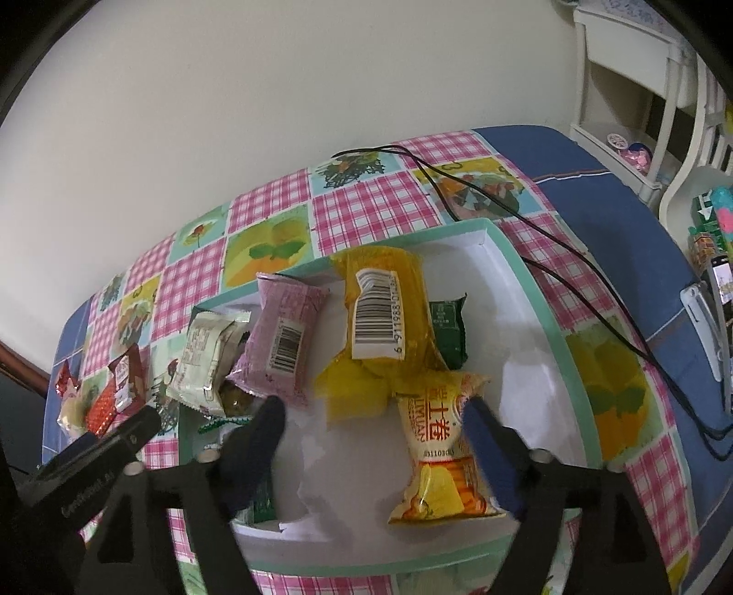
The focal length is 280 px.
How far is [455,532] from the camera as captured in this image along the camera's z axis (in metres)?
0.136

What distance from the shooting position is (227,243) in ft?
1.035

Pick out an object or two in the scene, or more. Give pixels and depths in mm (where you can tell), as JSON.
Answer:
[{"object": "pink pack", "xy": [284, 339], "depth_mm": 191}, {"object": "teal-rimmed white box", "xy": [518, 270], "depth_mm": 194}, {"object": "cream pack", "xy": [206, 362], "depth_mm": 187}, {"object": "white shelf", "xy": [630, 55]}, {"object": "yellow-orange pack", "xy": [440, 444], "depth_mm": 131}, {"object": "dark green pack", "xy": [447, 330], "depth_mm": 179}]

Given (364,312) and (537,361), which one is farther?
(537,361)

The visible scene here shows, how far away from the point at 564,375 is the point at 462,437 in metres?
0.086

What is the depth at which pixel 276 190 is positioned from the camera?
345 millimetres

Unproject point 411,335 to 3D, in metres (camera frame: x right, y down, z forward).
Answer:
(0.019, 0.006, 0.133)

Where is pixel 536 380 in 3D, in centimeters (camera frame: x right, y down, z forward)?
(11.5, 4.0, 17.0)

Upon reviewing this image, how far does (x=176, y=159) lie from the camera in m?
0.300

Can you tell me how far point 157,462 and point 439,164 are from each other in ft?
1.532

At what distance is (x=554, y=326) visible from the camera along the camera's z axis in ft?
0.529

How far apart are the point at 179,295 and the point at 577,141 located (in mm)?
713

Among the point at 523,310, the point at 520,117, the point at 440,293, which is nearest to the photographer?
the point at 523,310

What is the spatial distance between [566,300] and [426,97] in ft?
1.133

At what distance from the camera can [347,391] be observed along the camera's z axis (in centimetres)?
16.1

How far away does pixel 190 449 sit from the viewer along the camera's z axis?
0.597 feet

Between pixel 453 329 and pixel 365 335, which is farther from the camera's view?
pixel 453 329

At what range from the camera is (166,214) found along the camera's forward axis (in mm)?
358
